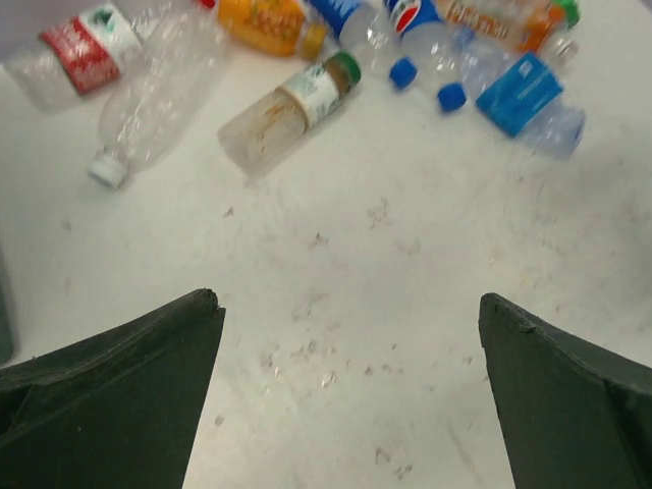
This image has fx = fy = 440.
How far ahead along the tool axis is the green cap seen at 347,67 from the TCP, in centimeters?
37.0
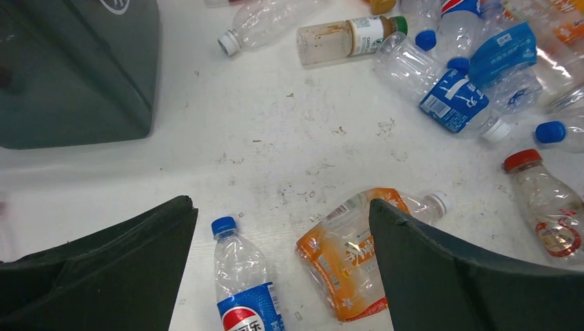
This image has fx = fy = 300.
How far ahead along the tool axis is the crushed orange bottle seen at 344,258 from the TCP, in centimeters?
4.7
